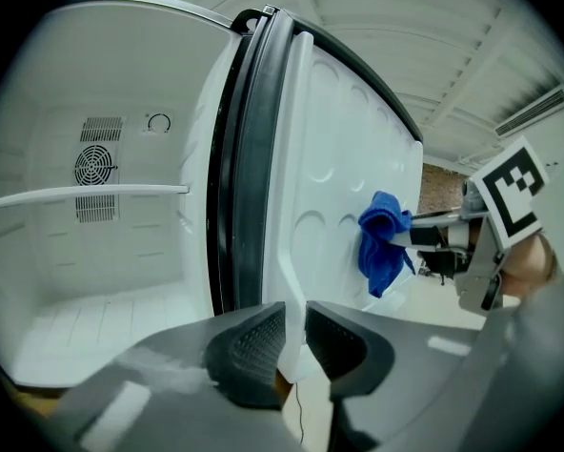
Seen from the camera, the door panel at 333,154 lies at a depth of 14.0 centimeters.
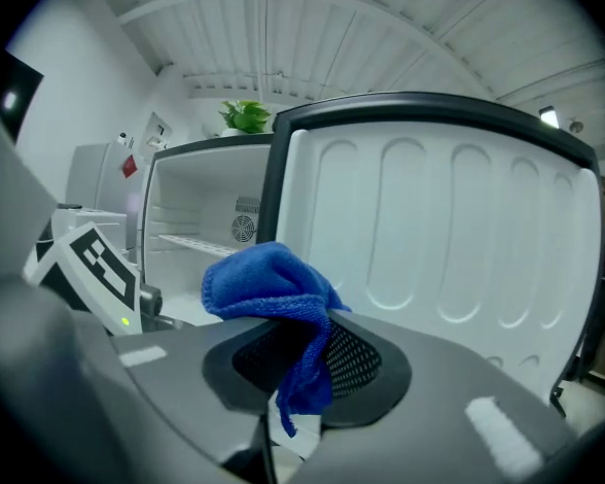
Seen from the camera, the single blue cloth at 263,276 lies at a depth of 9.7 centimeters.
